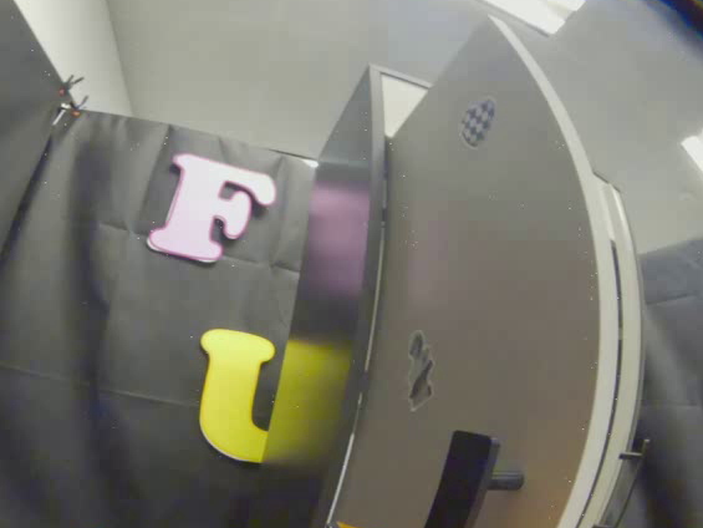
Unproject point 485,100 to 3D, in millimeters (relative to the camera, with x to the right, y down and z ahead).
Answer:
(118, -147, 281)

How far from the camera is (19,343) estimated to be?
0.547m

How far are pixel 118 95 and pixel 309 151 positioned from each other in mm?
1373

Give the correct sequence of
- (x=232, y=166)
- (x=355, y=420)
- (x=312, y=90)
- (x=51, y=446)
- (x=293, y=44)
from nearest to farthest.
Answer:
1. (x=355, y=420)
2. (x=51, y=446)
3. (x=232, y=166)
4. (x=293, y=44)
5. (x=312, y=90)

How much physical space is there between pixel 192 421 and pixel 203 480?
147mm

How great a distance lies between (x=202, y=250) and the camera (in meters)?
0.887

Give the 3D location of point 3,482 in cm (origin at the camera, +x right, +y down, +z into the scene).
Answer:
(-60.1, 43.9, 40.1)

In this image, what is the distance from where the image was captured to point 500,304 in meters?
0.230

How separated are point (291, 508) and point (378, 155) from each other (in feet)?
1.537

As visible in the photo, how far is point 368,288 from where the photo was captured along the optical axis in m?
0.391

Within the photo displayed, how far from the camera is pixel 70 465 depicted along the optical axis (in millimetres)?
508

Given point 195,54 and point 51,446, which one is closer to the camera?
point 51,446

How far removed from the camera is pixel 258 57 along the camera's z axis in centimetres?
202.2

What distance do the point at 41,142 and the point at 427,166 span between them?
3.127 ft

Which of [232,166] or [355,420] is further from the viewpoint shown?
[232,166]

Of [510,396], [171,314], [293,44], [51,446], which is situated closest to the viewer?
[510,396]

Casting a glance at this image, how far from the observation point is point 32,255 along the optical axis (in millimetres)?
638

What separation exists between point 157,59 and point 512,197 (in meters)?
2.467

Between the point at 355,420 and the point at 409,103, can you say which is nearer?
the point at 355,420

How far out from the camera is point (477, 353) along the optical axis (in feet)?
0.779

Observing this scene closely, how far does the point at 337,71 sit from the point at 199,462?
2.309 meters

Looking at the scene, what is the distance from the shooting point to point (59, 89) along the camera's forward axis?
2.719 ft

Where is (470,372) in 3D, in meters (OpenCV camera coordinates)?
(0.079, 0.071, 0.236)
